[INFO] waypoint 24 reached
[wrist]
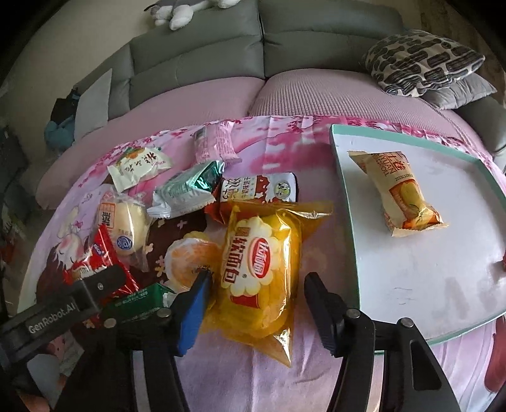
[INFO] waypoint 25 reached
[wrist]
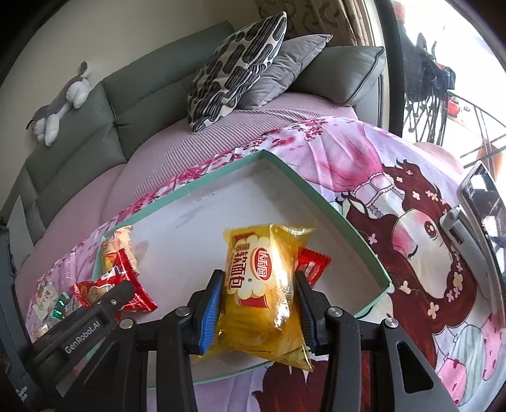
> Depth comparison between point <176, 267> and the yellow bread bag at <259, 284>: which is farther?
point <176, 267>
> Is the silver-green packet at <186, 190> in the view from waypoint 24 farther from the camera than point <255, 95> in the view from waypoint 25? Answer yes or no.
no
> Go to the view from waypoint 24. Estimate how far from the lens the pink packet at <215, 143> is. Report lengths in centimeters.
~20.8cm
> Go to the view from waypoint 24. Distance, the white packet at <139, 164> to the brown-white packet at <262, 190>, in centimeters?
~18.5cm
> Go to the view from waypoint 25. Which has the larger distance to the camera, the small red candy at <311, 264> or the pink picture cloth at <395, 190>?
the pink picture cloth
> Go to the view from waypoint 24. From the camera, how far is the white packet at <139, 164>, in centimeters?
~22.3cm
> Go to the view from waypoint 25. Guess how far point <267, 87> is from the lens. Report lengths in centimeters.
~44.5cm
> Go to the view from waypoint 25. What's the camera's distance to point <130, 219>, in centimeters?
~24.9cm
